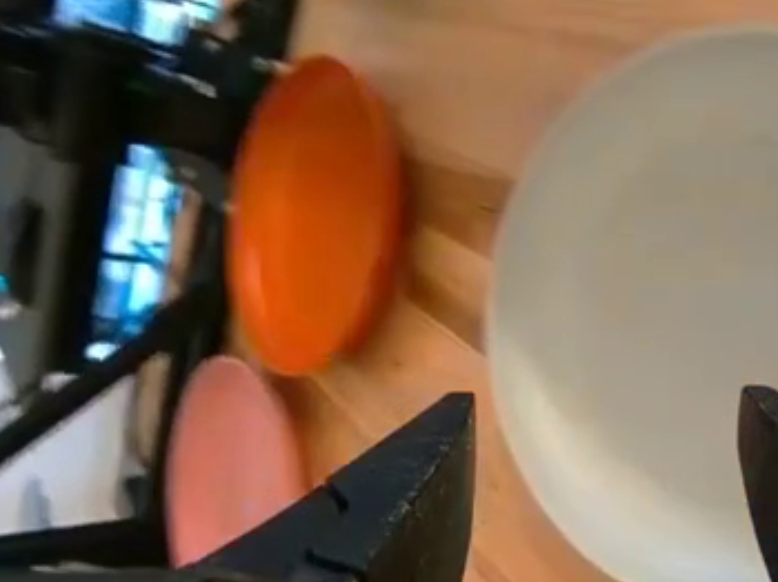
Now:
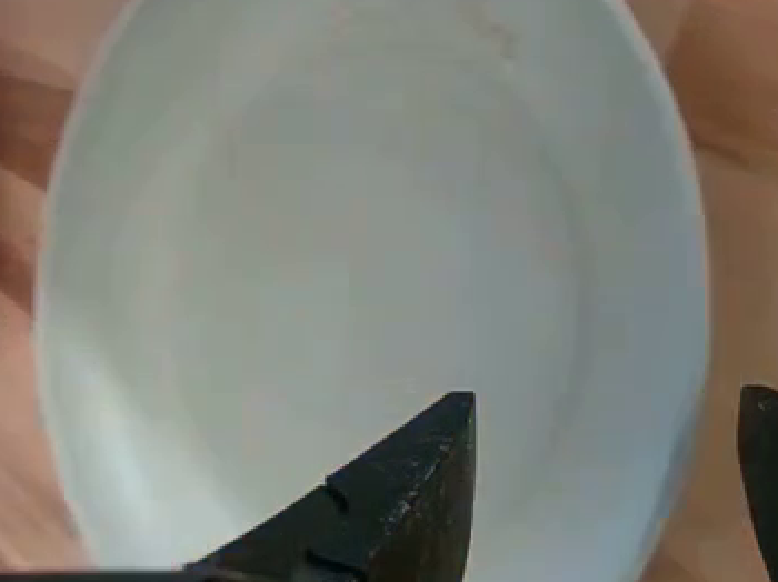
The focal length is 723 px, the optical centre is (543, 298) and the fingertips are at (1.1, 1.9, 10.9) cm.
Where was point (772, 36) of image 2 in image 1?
out of view
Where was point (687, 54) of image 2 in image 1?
out of view
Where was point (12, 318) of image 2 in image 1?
[439, 334]
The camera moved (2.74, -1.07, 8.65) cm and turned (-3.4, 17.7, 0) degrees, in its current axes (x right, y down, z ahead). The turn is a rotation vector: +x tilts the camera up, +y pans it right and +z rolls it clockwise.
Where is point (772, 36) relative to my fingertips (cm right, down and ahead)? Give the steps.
In image 1: out of view, so can't triangulate
Depth ≈ 14.3 cm
Right of the camera = (x - centre x) · depth / focal length = (772 - 543) · 14.3 / 723 = 4.5 cm
Down from the camera = (y - centre y) · depth / focal length = (36 - 298) · 14.3 / 723 = -5.2 cm
From the fingertips = (right, down, depth) - fingertips = (4.5, -5.2, 14.3) - (1.1, 1.9, 10.9) = (3.4, -7.1, 3.4) cm
If I closed now, would that point be between the fingertips? no
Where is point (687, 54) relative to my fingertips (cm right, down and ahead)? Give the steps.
In image 1: out of view, so can't triangulate
Depth ≈ 15.1 cm
Right of the camera = (x - centre x) · depth / focal length = (687 - 543) · 15.1 / 723 = 3.0 cm
Down from the camera = (y - centre y) · depth / focal length = (54 - 298) · 15.1 / 723 = -5.1 cm
From the fingertips = (right, down, depth) - fingertips = (3.0, -5.1, 15.1) - (1.1, 1.9, 10.9) = (1.9, -7.0, 4.2) cm
If I closed now, would that point be between the fingertips? no
